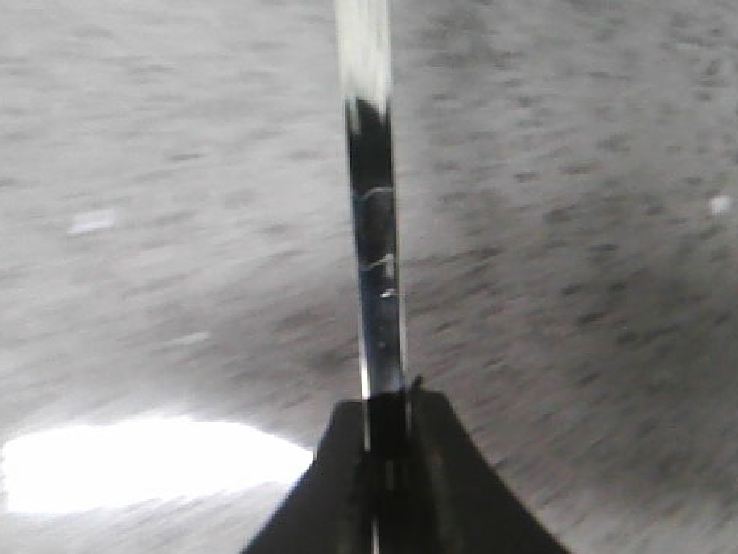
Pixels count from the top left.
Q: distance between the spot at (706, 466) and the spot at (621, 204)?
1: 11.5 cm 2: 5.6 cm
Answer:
2
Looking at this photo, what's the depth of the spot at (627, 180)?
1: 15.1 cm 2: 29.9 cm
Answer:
1
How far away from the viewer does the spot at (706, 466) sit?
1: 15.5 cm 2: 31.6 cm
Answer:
1
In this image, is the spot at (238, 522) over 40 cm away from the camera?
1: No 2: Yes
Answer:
1
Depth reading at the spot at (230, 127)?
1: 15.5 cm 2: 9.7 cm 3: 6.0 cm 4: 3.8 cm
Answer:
1
